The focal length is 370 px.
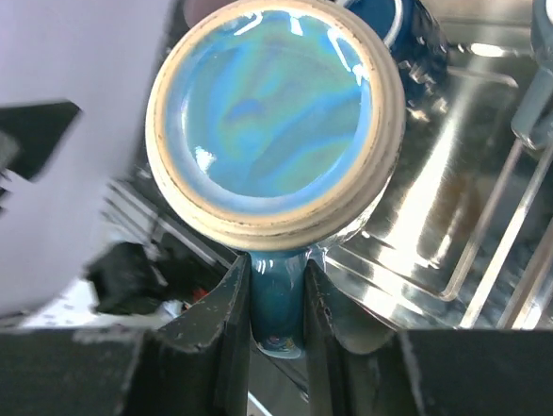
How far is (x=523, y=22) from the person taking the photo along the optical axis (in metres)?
0.306

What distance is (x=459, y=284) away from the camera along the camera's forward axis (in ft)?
1.070

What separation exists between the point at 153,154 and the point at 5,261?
717 millimetres

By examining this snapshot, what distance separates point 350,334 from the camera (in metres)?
0.072

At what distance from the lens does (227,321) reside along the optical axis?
3.27 inches

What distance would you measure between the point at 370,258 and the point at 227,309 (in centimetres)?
31.3

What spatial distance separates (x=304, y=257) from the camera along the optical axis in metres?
0.121

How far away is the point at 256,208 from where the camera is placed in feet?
0.331

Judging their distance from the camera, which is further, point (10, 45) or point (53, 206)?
point (53, 206)

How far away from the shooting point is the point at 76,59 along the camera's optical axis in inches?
23.72

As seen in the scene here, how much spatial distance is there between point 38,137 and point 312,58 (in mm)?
270

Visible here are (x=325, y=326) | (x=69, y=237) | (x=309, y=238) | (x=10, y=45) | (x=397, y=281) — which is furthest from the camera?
(x=69, y=237)

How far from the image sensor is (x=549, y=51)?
21.9 centimetres

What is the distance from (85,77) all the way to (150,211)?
24.7 centimetres

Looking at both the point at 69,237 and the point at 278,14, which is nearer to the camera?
the point at 278,14

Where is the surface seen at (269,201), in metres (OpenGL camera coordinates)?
(-0.002, 0.002, -0.101)

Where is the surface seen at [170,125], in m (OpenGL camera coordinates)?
(-0.031, 0.024, -0.111)

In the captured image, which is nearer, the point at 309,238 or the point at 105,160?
the point at 309,238

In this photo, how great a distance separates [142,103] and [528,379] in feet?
2.464

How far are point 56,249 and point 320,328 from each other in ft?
2.527

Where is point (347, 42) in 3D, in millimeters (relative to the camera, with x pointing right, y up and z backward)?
(20, 45, -102)

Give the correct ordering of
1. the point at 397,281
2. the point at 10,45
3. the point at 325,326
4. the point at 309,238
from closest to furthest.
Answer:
the point at 325,326 → the point at 309,238 → the point at 397,281 → the point at 10,45

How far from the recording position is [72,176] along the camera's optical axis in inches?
26.63
